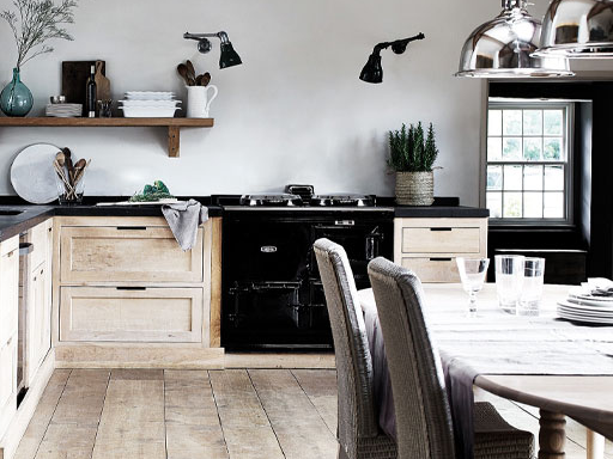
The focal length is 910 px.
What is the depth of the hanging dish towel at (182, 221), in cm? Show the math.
Opposite edges: (184, 200), (184, 251)
Actual size ≈ 26.9 cm
Size in the image = 251 - 200 = 51 px
Depth = focal length · actual size / size in the image = 910 · 26.9 / 51 = 480.0 cm
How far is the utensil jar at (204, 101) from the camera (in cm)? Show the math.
Opposite edges: (202, 86), (202, 118)
Actual size ≈ 19.4 cm
Size in the image = 118 - 86 = 32 px
Depth = focal length · actual size / size in the image = 910 · 19.4 / 32 = 551.7 cm
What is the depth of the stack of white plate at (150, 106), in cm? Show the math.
Opposite edges: (119, 102), (181, 102)
Actual size ≈ 36.3 cm
Size in the image = 181 - 119 = 62 px
Depth = focal length · actual size / size in the image = 910 · 36.3 / 62 = 532.8 cm
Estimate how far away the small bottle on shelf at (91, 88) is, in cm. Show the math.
Opposite edges: (92, 65), (91, 118)
Actual size ≈ 31.6 cm
Size in the image = √((92 - 91)² + (118 - 65)²) = 53 px
Depth = focal length · actual size / size in the image = 910 · 31.6 / 53 = 542.6 cm
